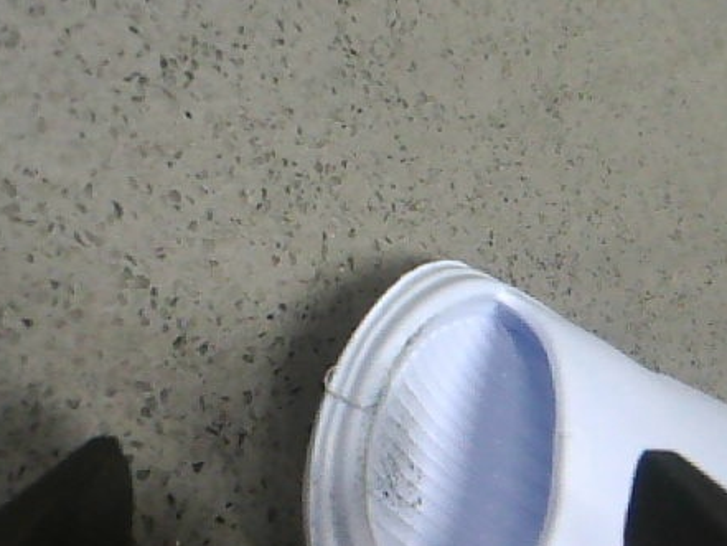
Depth comparison of the spot at <305, 314> and the spot at <40, 170>: the farther is the spot at <305, 314>.
A straight line from the spot at <305, 314> to the spot at <709, 89> would be 28.1 centimeters long.
Of the spot at <177, 447> and the spot at <709, 89>, the more remote from the camera is the spot at <709, 89>.
Of the spot at <61, 449> and the spot at <632, 17>, the more distant from the viewpoint is the spot at <632, 17>.
The estimated depth of the spot at <549, 53> from the camera is 28.8 centimeters.
